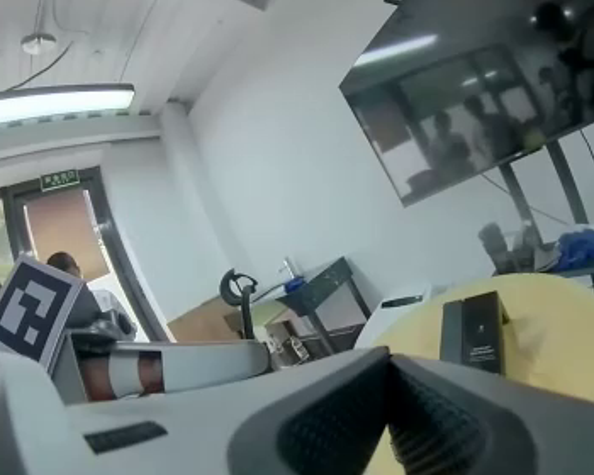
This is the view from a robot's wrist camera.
Question: Of the surface at (199, 292) and the spot at (479, 329), which is a longer way from the camera?
Answer: The surface at (199, 292), by depth.

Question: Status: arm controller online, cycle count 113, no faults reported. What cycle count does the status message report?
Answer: The status message reports a cycle count of 113.

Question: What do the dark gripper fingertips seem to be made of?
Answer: They seem to be made of textured black rubber or soft plastic.

Question: Where along the depth axis is the surface at (336, 126), counting from the camera in m?
Answer: About 1.39 metres.

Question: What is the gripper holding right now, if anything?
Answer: Nothing, it looks empty.

Question: Any idea how far the spot at (479, 329) is from the surface at (533, 357) in m?
Answer: Roughly 0.10 metres in a straight line.

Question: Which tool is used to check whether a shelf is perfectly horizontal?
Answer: A spirit level.

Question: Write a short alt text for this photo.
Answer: A tilted wrist-camera view of a white-walled room with a large wall screen, a doorway and a dark box on a yellow surface.

Question: How far from the camera would you say the surface at (543, 85) is in m?
Answer: The surface at (543, 85) sits about 0.38 metres away.

